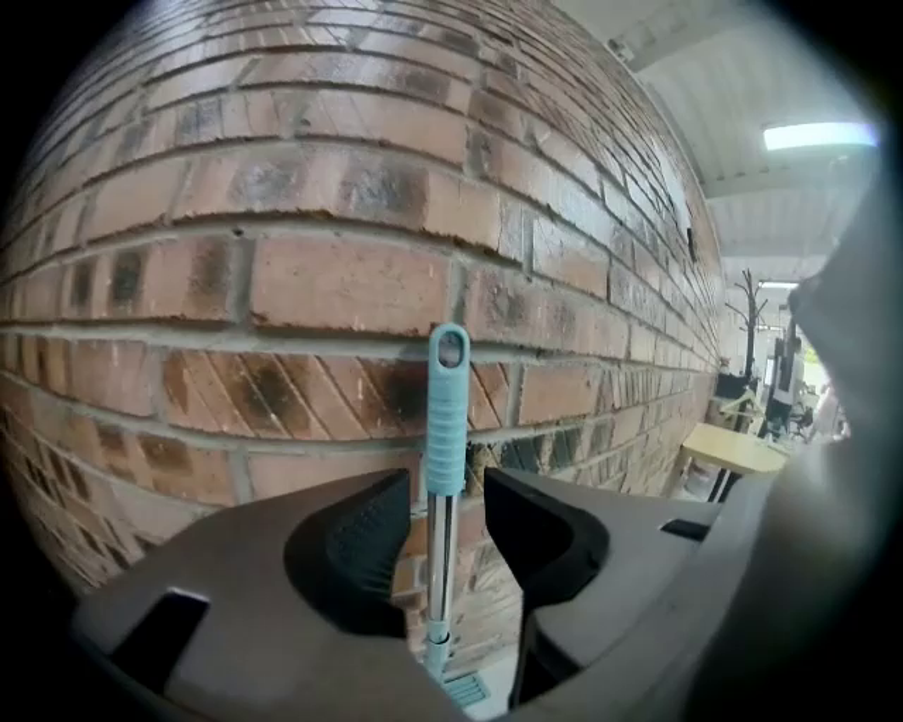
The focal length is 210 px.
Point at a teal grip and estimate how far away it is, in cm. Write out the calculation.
Position in the image: (449, 384)
Opposite edges: (428, 409), (466, 410)
Span in pixels = √((466 − 428)² + (410 − 409)²) = 38 px
Real span ≈ 2.1 cm
Distance from the camera = focal length × real span / span in pixels = 210 × 2.1 / 38 = 11.6 cm
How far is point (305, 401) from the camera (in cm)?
10.2
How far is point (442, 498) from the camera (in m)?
0.11
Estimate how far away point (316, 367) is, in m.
0.10
